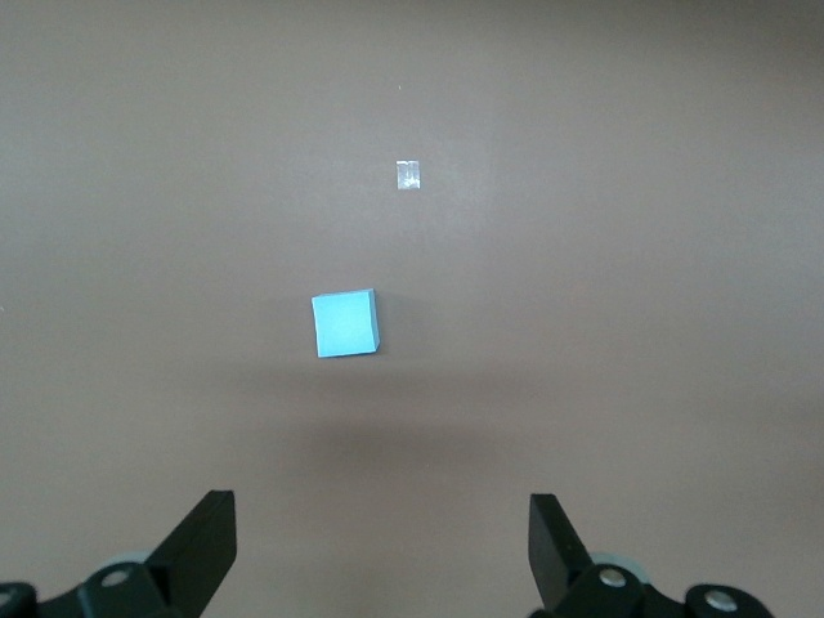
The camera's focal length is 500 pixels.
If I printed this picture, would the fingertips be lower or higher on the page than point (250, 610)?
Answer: higher
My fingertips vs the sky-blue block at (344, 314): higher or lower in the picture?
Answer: lower
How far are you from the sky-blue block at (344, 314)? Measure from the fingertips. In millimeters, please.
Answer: ~354 mm
